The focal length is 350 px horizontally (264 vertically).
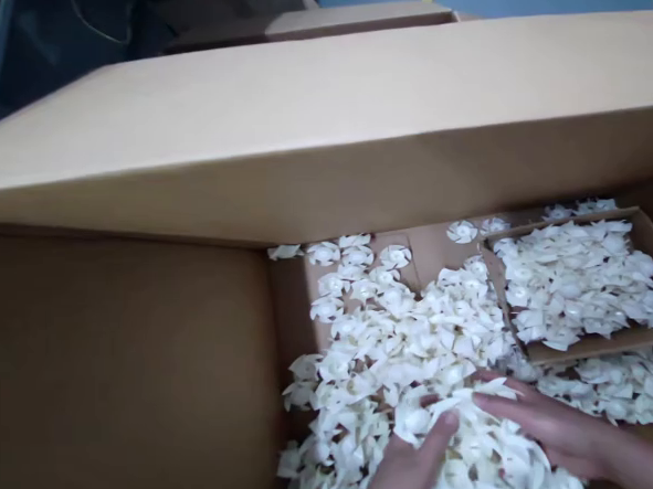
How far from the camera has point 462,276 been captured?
0.463m

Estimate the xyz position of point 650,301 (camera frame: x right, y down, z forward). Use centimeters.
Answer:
(38.9, 10.5, 34.9)

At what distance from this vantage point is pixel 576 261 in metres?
0.367

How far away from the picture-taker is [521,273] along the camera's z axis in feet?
1.284

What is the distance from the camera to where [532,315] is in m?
0.406

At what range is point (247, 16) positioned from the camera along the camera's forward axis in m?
0.861

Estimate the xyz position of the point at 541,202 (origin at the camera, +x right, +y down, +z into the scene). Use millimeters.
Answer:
(306, -76, 443)

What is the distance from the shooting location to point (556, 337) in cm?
38.4

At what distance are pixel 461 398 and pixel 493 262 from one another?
189 mm

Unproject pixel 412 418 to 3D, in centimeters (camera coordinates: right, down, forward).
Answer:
(8.4, 21.8, 36.0)

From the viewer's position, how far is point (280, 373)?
54.9 centimetres

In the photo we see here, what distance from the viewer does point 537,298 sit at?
40.2 centimetres

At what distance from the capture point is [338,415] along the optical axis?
1.612 feet
